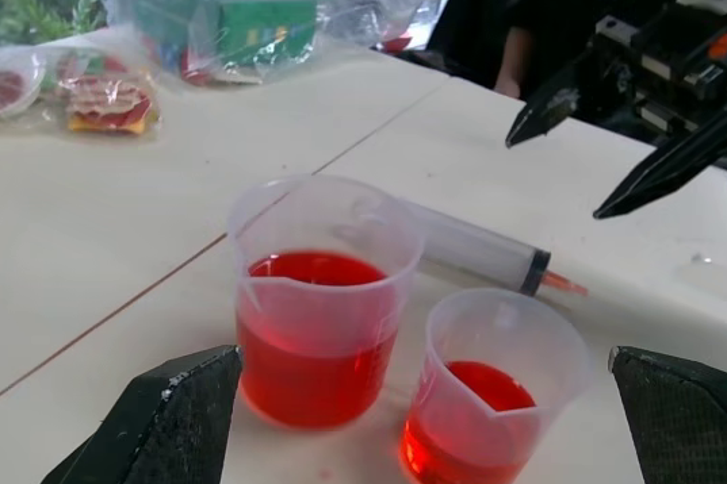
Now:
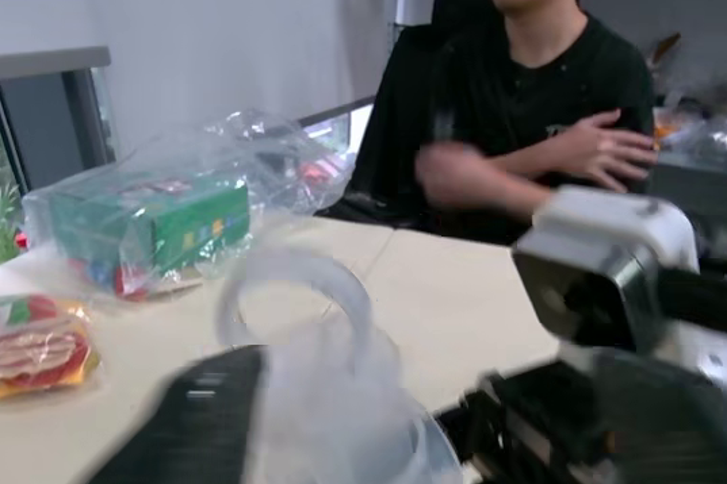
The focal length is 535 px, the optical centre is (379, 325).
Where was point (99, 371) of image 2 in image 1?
[158, 127]
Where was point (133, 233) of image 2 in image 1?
[202, 14]
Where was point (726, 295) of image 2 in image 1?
moved
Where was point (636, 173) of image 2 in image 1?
hidden
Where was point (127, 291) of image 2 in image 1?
[191, 71]
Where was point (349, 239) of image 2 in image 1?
[405, 75]
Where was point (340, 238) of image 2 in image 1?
[396, 72]
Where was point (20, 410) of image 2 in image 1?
[89, 143]
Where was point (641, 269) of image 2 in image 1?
moved
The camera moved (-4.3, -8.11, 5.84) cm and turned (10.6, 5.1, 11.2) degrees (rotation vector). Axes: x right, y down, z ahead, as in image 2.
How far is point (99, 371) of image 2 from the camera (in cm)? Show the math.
Match in image 1: (158, 127)
Lens distortion: small
With the camera's turn undone = (158, 127) rotated by (-10.6, -5.1, -11.2) degrees = (86, 277)
Shift in y = 277 − 371 = -94 px
Pixels from centre = 277 − 325 = -48 px
Depth = (focal length × move down − pixels from centre × move ahead) / shift = (535 × (-8.11) − (-48) × 5.84) / (-94) = (-4338.85 − (-280.32)) / (-94) = -4058.53 / (-94) = 43.2 cm
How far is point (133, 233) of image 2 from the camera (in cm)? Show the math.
Match in image 1: (202, 14)
Lens distortion: too large to triangulate
Estimated depth ≈ 49.1 cm
